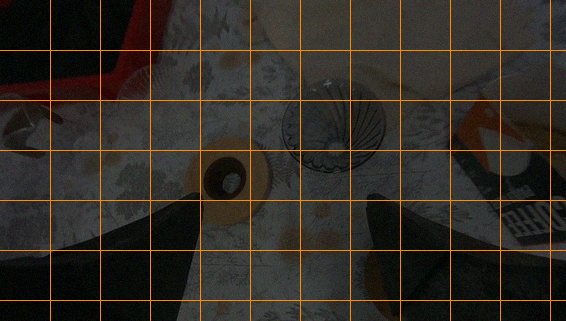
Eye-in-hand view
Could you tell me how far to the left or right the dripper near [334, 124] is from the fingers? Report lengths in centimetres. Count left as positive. -6.2
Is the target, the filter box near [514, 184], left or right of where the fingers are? right
